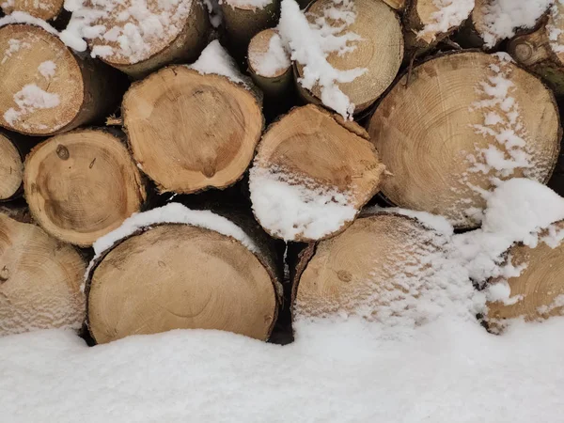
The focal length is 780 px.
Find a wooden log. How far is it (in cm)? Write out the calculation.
Location: (182, 284)
Opposite edges: (86, 288), (278, 282)
Apparent span = sqrt((278 - 86)**2 + (288 - 282)**2) = 192 px
Real span ~ 35.0 cm
Distance = focal length * real span / apparent span = 780 * 35.0 / 192 = 142.2 cm
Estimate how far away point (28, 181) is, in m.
1.421
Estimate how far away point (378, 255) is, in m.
1.428
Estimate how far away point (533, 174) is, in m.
1.451
